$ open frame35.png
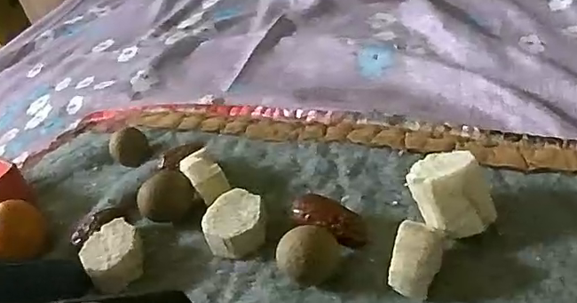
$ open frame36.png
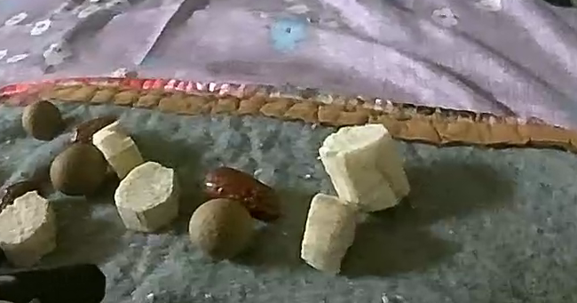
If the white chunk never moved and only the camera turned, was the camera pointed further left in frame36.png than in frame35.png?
No

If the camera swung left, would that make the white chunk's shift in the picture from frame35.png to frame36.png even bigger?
No

